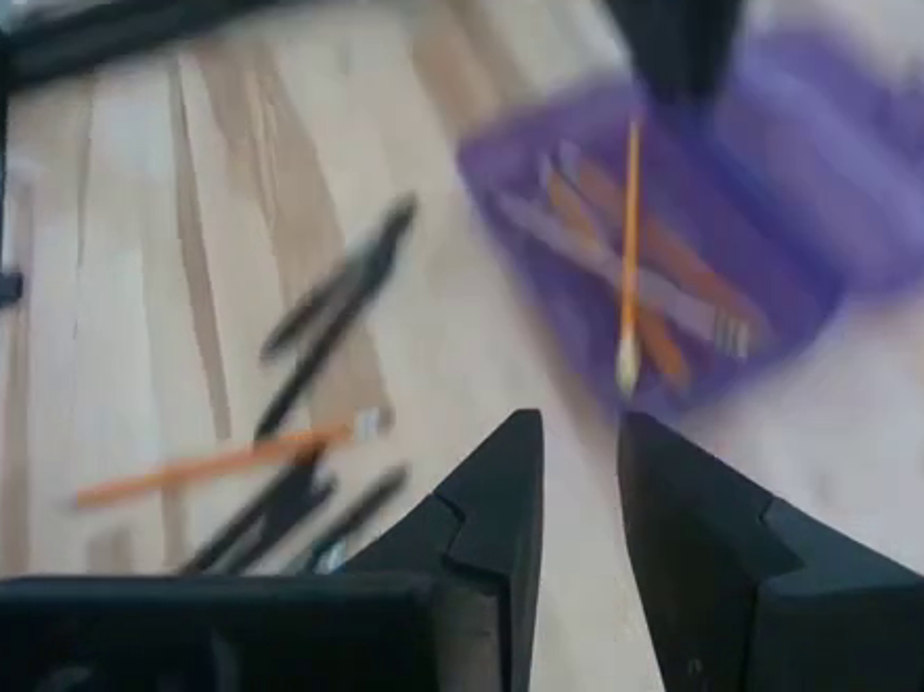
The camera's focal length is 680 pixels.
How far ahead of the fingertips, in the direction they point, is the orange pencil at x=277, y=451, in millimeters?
228mm
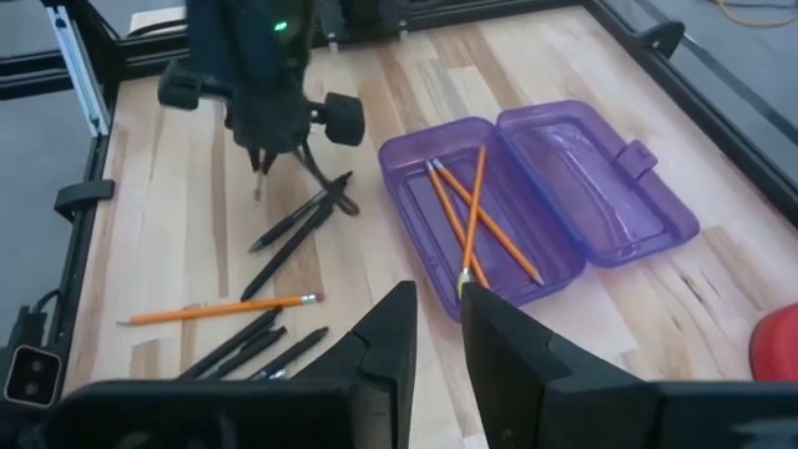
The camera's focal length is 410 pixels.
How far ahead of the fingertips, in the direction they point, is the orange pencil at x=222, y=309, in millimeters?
231mm
